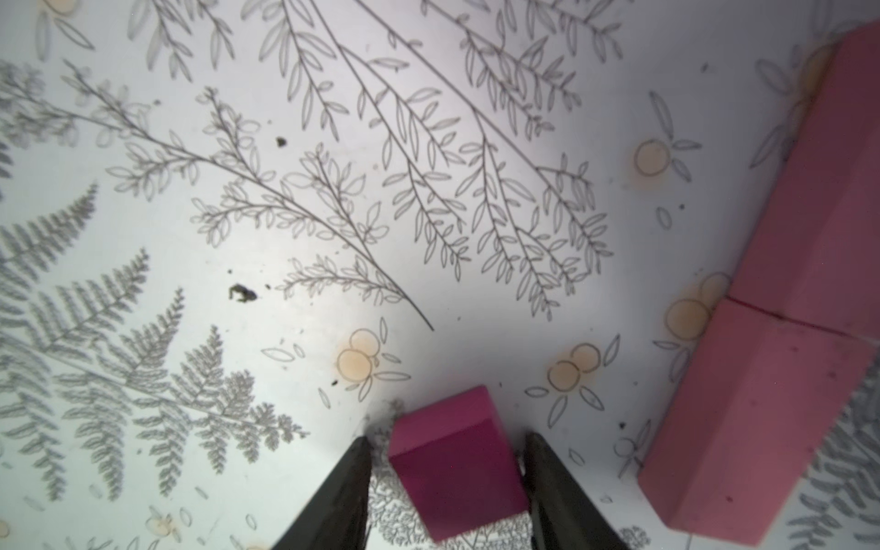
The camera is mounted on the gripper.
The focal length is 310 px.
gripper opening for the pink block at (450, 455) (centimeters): 3.0
